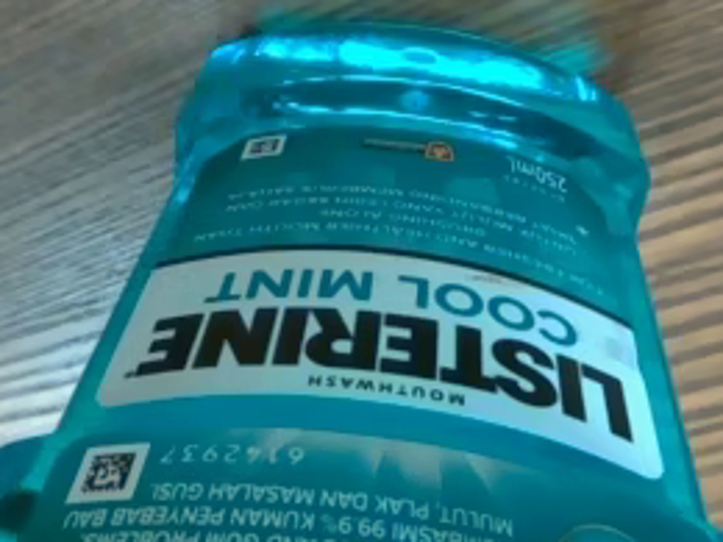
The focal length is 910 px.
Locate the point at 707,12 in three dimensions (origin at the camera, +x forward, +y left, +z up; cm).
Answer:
(15.6, -6.0, 4.5)

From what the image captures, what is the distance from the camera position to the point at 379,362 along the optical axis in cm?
8.3

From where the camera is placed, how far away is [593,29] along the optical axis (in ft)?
0.523

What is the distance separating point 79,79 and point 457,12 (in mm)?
74

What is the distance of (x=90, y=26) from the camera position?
0.168 m

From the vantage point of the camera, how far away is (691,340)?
0.648ft

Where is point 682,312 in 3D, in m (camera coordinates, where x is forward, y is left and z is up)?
(0.193, -0.069, -0.009)

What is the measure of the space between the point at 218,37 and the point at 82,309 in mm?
76

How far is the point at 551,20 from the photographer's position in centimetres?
15.9

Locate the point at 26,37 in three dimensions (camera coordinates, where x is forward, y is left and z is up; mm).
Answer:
(171, 64, 44)

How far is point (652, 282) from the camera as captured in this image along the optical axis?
0.621 ft

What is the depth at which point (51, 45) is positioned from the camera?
171mm

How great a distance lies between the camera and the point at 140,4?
0.540 ft

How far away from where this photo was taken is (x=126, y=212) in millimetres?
191
